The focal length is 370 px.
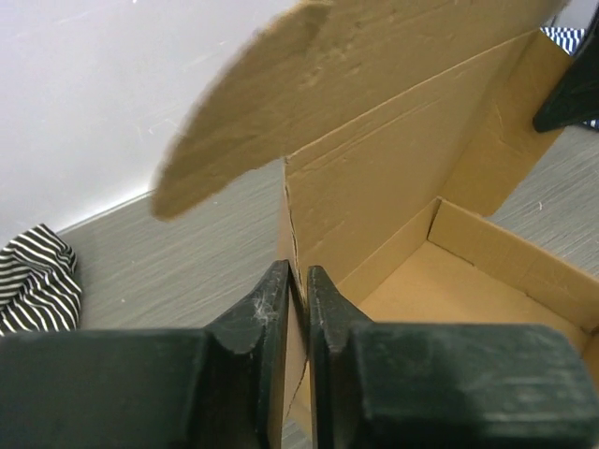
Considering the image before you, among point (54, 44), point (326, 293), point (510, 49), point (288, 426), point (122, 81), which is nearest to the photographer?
point (326, 293)

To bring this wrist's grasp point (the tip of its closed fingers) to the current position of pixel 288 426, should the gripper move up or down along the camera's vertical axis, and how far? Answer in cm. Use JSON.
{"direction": "down", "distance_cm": 16.7}

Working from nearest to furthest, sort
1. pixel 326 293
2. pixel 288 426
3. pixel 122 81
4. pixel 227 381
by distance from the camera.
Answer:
1. pixel 227 381
2. pixel 326 293
3. pixel 288 426
4. pixel 122 81

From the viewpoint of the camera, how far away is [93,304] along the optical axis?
0.439m

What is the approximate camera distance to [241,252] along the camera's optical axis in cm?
45.9

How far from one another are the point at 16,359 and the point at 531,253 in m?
0.393

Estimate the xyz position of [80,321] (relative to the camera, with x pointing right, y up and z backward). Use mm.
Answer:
(-258, -112, -427)

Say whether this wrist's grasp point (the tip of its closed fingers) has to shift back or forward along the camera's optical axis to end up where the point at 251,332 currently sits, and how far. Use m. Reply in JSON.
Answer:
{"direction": "back", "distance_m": 0.070}

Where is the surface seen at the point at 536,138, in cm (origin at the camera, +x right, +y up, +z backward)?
(18.7, 6.9, -28.6)

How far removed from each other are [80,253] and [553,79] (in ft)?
1.796

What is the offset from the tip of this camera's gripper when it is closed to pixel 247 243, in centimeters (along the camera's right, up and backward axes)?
(-6.4, -0.5, -31.6)

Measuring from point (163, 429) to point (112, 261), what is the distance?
0.501 m

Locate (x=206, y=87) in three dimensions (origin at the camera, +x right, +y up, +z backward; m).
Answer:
(-0.127, 0.188, -0.494)

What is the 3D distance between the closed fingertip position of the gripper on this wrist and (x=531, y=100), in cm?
23.8

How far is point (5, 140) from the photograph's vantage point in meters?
0.423

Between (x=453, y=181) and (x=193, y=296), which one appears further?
(x=193, y=296)

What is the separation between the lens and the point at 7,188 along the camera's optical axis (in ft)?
1.509

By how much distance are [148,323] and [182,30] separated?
1.131ft

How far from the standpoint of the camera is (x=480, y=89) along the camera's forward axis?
240mm

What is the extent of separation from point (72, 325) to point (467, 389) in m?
0.470

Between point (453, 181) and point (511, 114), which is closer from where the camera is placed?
point (511, 114)

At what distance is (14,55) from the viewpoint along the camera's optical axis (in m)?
0.374

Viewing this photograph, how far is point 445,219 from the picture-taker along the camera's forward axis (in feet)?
1.261

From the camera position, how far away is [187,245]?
47.5 centimetres

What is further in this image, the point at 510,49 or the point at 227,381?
the point at 510,49

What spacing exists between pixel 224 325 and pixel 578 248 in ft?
1.505

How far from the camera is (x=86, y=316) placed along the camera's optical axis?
0.430 metres
